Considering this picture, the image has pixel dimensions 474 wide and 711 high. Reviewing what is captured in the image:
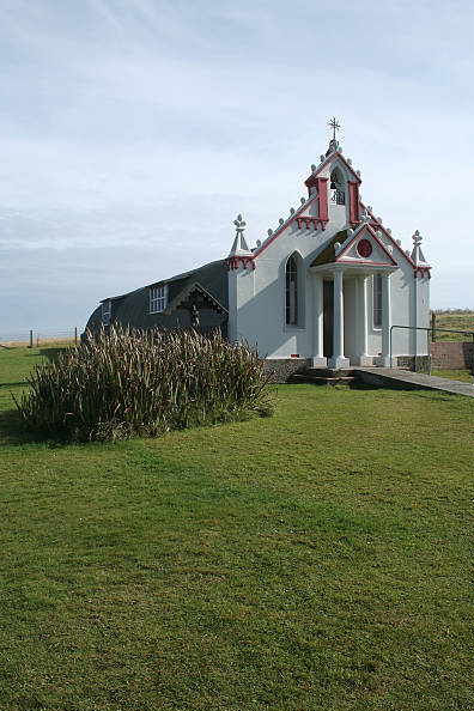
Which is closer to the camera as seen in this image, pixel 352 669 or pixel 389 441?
pixel 352 669

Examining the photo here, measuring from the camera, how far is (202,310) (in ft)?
80.0

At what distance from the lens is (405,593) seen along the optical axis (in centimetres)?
501

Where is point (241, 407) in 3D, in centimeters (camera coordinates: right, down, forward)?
(9, 114, 1344)

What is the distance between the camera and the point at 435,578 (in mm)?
5253

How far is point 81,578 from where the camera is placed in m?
5.40

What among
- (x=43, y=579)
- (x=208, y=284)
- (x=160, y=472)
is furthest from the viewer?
(x=208, y=284)

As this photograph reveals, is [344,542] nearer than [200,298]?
Yes

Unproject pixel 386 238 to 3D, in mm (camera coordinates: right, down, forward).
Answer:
(5517, -4322, 22749)

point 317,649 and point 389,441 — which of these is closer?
point 317,649

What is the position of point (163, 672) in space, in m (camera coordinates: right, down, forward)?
(-0.48, 2.07, 4.01)

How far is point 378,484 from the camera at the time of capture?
8082 mm

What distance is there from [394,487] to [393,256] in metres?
15.6

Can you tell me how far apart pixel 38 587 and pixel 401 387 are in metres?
14.3

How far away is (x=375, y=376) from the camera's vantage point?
19.3 m

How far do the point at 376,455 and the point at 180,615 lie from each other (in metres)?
5.65

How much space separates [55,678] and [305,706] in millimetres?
1616

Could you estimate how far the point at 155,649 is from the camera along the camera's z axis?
4.26 metres

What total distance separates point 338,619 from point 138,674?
5.04 ft

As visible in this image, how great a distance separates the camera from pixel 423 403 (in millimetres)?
14953

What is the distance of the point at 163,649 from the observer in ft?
14.0

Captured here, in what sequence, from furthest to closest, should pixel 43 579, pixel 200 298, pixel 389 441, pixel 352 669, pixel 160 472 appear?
pixel 200 298 → pixel 389 441 → pixel 160 472 → pixel 43 579 → pixel 352 669

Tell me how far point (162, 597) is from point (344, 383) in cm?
1516
